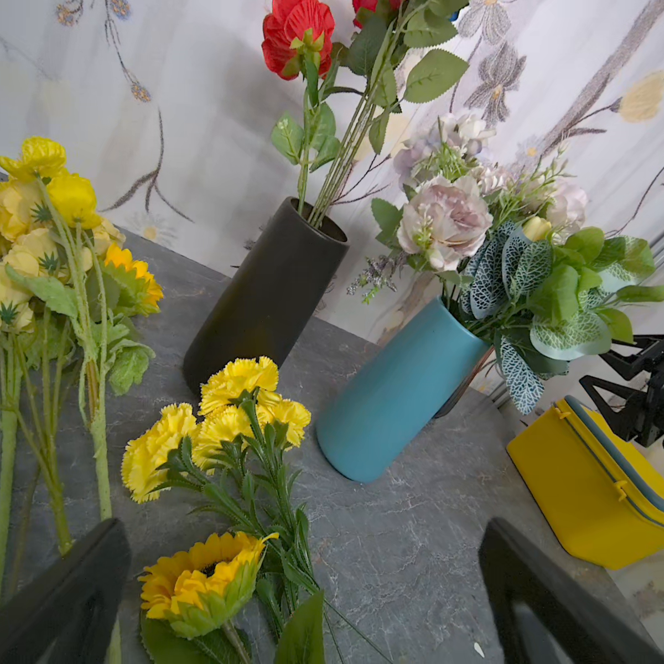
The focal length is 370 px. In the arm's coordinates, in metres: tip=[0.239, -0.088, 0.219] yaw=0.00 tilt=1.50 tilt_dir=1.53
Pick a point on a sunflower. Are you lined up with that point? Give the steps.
Sunflower: pixel (197, 591)
Where the gripper would land if lowered straight down: below the picture
Offset right in the picture ≈ 0.027 m
Offset up in the picture ≈ 0.055 m
Picture right, in the arm's axes = (cos(yaw), sin(yaw)) = (cos(0.00), sin(0.00)) = (1.000, 0.000)
Picture up, in the arm's axes = (-sin(yaw), cos(yaw)) = (0.000, 1.000)
Move = offset right × picture right + offset up × picture up = 0.027 × (1.000, 0.000) + 0.055 × (0.000, 1.000) = (0.027, 0.055) m
Goal = tip + move = (0.239, -0.088) + (0.027, 0.055) = (0.266, -0.033) m
Length of the move = √(0.027² + 0.055²) = 0.061 m
Lined up (within 0.02 m)? 0.061 ≥ 0.02, so no
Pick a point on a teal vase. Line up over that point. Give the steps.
Teal vase: pixel (404, 385)
Where the gripper would land if lowered straight down: below the picture
Offset right in the picture ≈ 0.168 m
Offset up in the picture ≈ 0.235 m
Picture right, in the arm's axes = (cos(yaw), sin(yaw)) = (cos(0.00), sin(0.00)) = (1.000, 0.000)
Picture up, in the arm's axes = (-sin(yaw), cos(yaw)) = (0.000, 1.000)
Move = offset right × picture right + offset up × picture up = 0.168 × (1.000, 0.000) + 0.235 × (0.000, 1.000) = (0.168, 0.235) m
Goal = tip + move = (0.239, -0.088) + (0.168, 0.235) = (0.407, 0.147) m
Length of the move = √(0.168² + 0.235²) = 0.289 m
Lined up before moving (within 0.02 m)? 0.289 ≥ 0.02, so no
